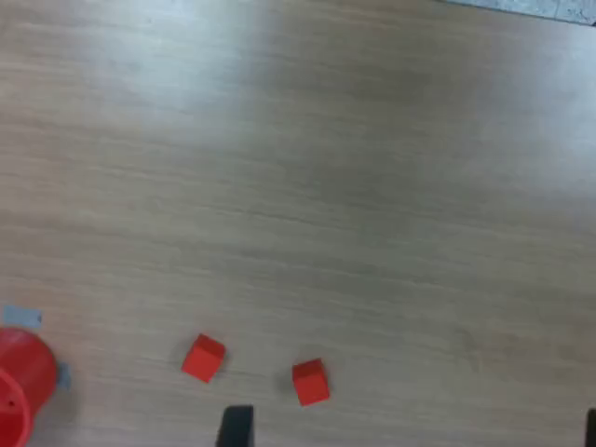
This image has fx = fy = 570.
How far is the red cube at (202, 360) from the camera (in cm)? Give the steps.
True span ≈ 3.2 cm
Endpoints: (195, 376), (213, 340)
Span in pixels = √((213 − 195)² + (376 − 340)²) = 40 px
Depth = focal length × true span ÷ span in pixels = 570 × 3.2 ÷ 40 = 45.6 cm
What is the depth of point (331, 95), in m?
0.448
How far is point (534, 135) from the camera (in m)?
0.457
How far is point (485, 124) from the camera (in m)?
0.454
